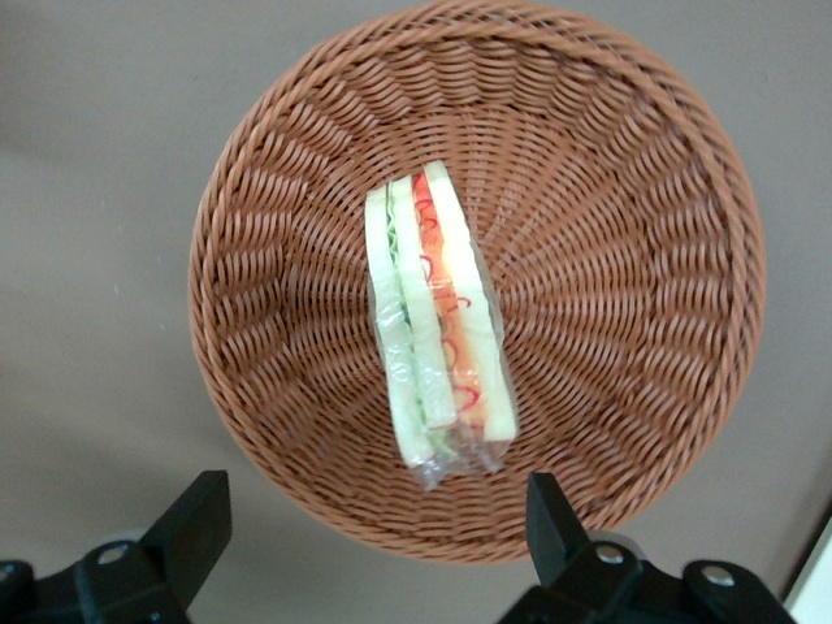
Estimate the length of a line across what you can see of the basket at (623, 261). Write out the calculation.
Physical span ≈ 28.9 cm
Edges: (202, 370), (751, 187)
Apparent span = √((751 - 202)² + (370 - 187)²) = 579 px
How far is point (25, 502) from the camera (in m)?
0.355
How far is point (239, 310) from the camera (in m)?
0.279
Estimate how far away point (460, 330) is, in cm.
19.7
